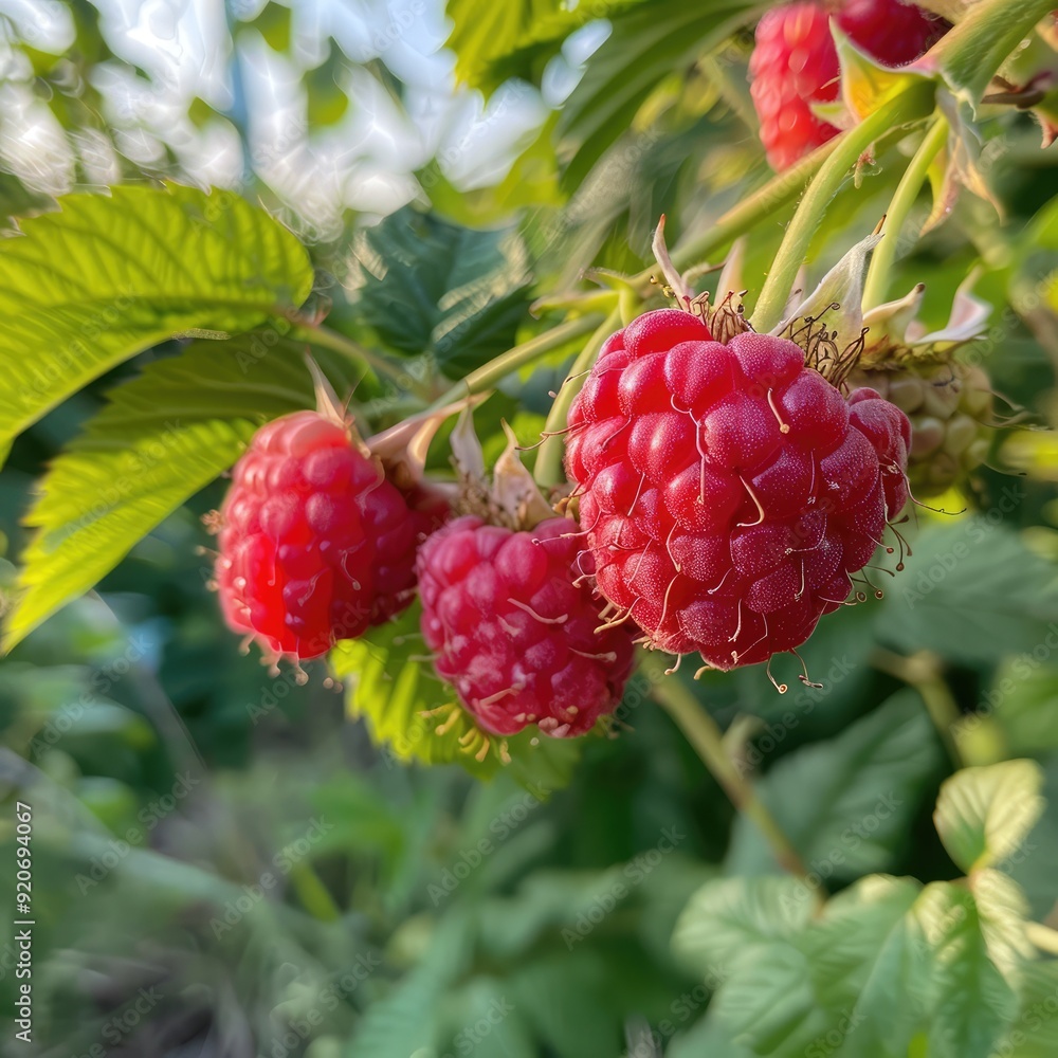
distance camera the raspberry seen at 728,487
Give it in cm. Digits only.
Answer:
8.0
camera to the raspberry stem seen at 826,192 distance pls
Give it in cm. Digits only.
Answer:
8.4
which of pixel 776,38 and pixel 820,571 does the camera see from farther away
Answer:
pixel 776,38
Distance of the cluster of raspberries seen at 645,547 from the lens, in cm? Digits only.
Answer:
8.3
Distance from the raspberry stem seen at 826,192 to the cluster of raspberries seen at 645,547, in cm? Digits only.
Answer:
2.5
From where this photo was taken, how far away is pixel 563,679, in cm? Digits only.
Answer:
10.1
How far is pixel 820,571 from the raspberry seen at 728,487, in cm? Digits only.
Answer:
0.8
